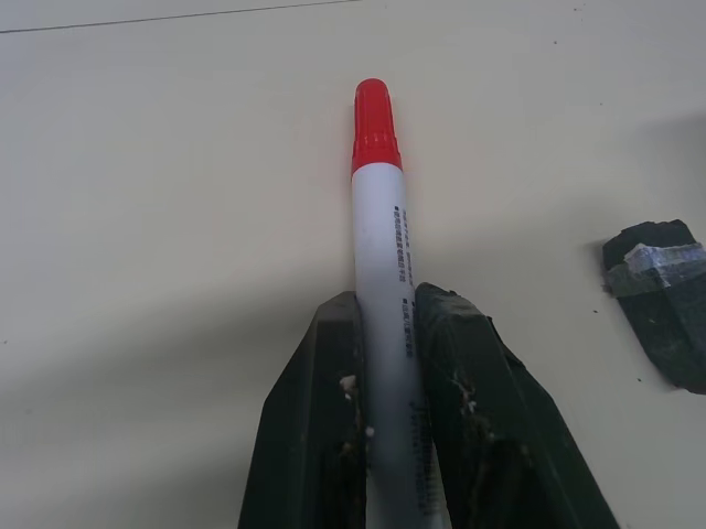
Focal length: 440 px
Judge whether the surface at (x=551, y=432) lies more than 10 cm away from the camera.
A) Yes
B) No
B)
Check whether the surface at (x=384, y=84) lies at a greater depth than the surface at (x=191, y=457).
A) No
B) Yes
B)
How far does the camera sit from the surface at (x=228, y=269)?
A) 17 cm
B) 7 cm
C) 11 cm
C)
